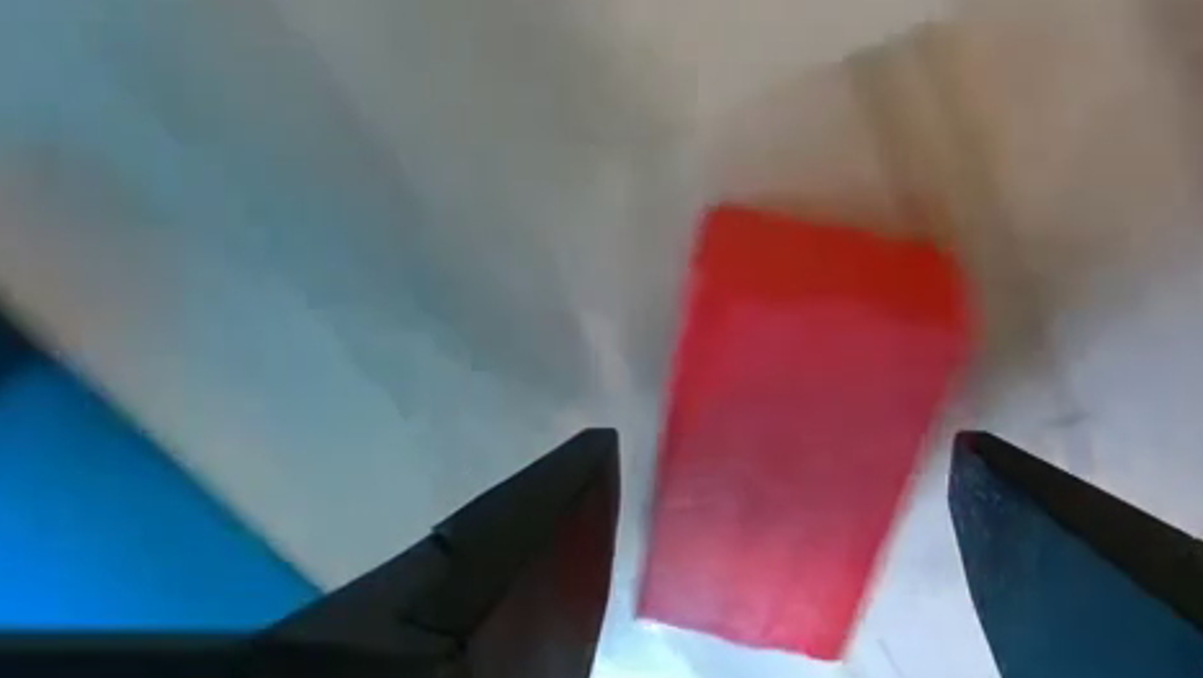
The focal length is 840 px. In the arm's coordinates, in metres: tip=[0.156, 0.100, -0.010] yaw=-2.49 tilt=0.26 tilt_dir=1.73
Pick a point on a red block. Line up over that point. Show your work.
Red block: at (794, 429)
Spot straight below the gripper: (802, 473)
Gap right in the picture ≈ -0.001 m
Gap up in the picture ≈ 0.016 m
Picture right, in the arm's axes = (cos(yaw), sin(yaw)) = (cos(-2.49), sin(-2.49)) = (-0.795, -0.606)
Picture up, in the arm's axes = (-sin(yaw), cos(yaw)) = (0.606, -0.795)
Move = gap right × picture right + gap up × picture up = -0.001 × (-0.795, -0.606) + 0.016 × (0.606, -0.795) = (0.010, -0.012) m
Goal = tip + move = (0.156, 0.100) + (0.010, -0.012) = (0.166, 0.088) m
Length of the move = √(0.010² + (-0.012)²) = 0.016 m
Lined up to begin with (within 0.02 m)? 0.016 < 0.02, so yes
